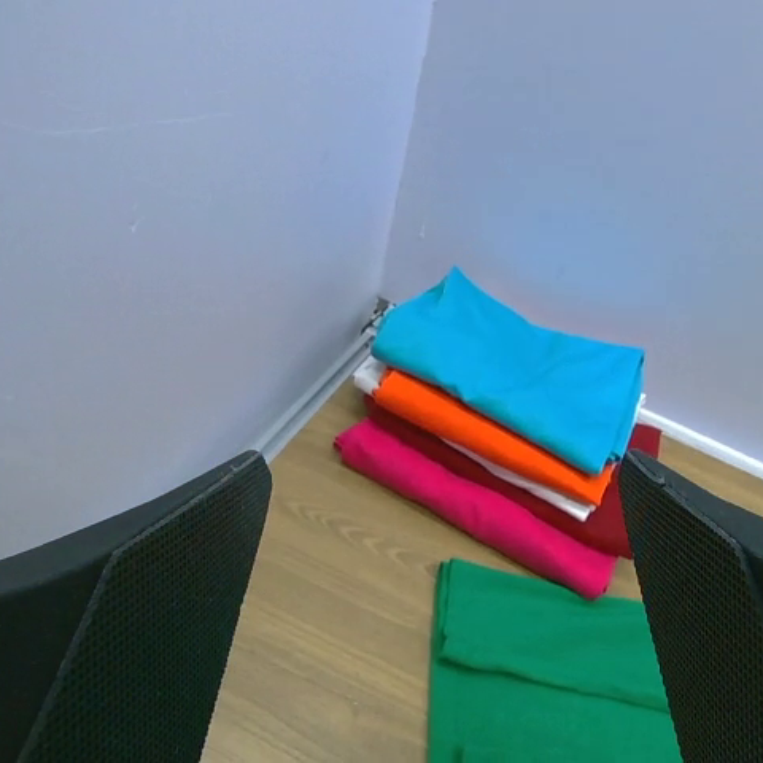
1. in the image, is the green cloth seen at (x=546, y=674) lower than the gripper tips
Yes.
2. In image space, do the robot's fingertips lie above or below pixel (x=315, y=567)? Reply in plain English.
The robot's fingertips appear above pixel (x=315, y=567) in the image.
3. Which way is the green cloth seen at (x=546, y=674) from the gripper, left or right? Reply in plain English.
Measured against the claw, the green cloth lies right.
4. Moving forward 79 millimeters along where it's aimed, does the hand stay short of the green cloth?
No.
